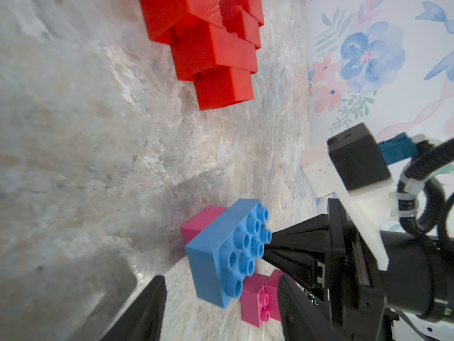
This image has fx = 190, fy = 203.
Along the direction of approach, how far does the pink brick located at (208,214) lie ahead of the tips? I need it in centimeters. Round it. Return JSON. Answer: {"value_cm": 4}
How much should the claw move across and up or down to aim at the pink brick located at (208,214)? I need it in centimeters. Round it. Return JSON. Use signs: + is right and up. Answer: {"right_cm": -1, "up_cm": 1}
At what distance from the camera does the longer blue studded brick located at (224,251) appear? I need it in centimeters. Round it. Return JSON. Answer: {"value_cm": 9}
